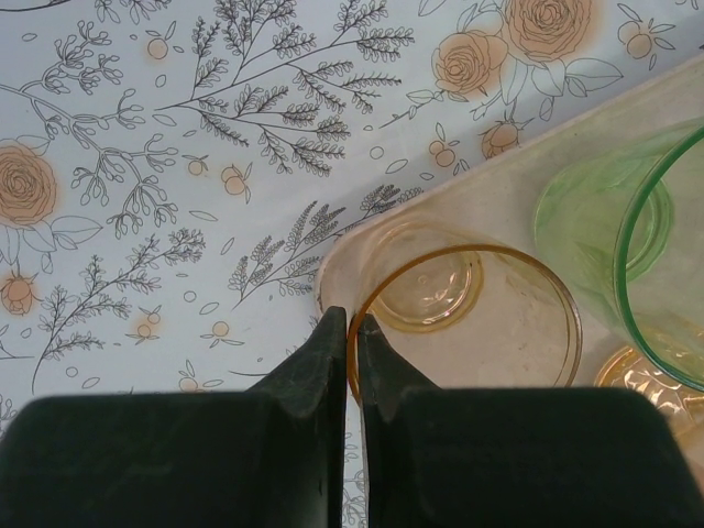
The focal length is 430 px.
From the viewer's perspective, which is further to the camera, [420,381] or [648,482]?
[420,381]

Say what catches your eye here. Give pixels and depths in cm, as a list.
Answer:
- green tumbler (661, 276): 20.8 cm

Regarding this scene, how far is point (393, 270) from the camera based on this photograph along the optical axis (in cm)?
20.2

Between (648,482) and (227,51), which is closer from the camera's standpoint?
(648,482)

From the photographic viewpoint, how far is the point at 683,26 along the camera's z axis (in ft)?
0.619

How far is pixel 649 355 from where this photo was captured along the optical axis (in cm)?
12.1

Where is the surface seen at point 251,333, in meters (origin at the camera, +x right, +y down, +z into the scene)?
(-0.050, 0.036, 0.222)

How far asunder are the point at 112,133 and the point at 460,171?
166 millimetres

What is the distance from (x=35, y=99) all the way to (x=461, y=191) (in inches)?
8.08

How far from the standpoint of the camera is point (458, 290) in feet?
0.677

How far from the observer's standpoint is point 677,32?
0.189 m

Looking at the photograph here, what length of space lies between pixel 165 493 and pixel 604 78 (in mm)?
231

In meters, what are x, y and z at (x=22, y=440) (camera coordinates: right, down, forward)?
(-0.025, 0.013, 0.032)

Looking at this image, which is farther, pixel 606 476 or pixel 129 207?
pixel 129 207

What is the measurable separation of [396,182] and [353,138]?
2.9cm

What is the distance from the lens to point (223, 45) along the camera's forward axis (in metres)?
0.194

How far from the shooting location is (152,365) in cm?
22.7

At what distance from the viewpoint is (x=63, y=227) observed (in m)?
0.213
